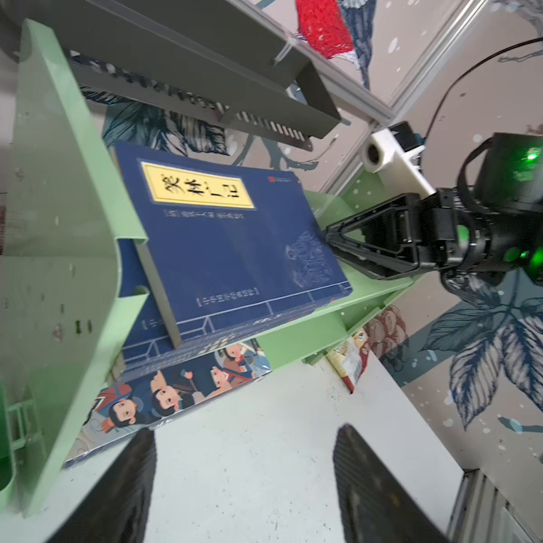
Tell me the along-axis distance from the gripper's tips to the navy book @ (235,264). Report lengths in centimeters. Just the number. 13.3
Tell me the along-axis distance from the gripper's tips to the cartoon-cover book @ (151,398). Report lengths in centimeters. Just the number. 14.4
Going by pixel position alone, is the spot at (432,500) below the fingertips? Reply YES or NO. YES
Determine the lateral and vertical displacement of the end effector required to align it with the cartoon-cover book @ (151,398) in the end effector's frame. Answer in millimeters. left 85, down 147
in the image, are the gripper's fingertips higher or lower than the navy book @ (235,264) lower
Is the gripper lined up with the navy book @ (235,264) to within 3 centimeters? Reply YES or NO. YES
